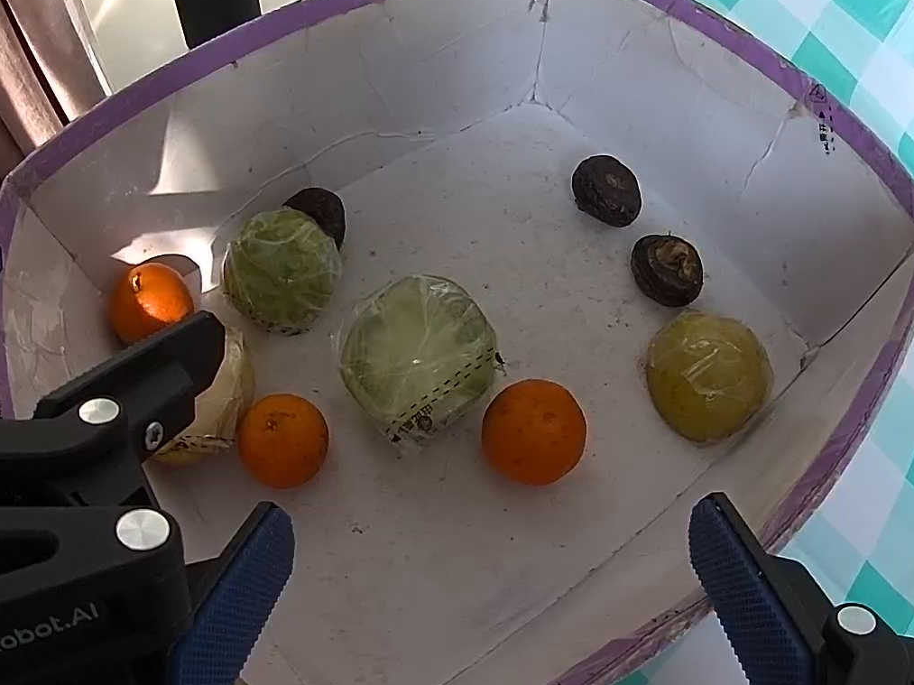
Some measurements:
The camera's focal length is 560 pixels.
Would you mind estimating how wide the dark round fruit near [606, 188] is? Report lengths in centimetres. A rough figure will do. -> About 4 centimetres across.
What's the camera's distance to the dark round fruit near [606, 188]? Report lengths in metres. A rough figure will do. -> 0.28 metres or so.
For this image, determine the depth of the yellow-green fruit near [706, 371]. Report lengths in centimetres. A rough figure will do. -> Maybe 23 centimetres.
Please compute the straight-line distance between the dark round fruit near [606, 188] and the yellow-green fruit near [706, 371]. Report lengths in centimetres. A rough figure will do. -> roughly 11 centimetres
